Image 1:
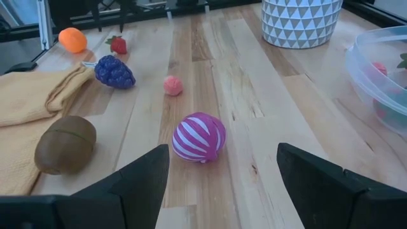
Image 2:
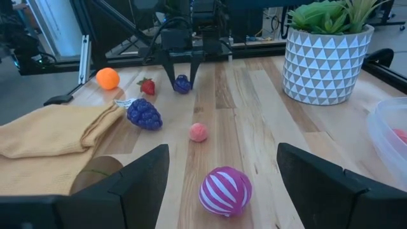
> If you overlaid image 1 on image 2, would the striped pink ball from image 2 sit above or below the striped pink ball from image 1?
below
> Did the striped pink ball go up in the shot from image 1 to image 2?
no
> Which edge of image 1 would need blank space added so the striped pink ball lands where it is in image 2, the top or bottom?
top
